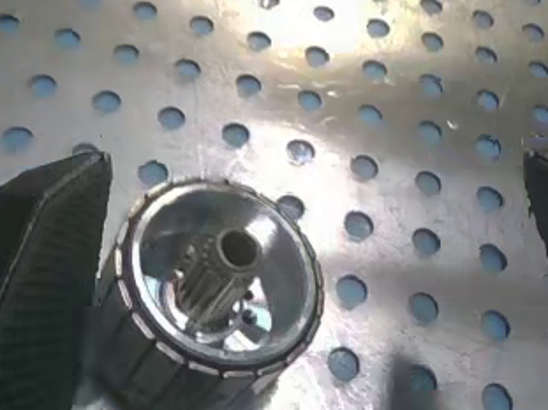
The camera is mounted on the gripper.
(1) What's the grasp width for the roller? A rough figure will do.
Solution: Best guess: 4 centimeters.
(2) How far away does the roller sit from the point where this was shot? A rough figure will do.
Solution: About 11 centimeters.
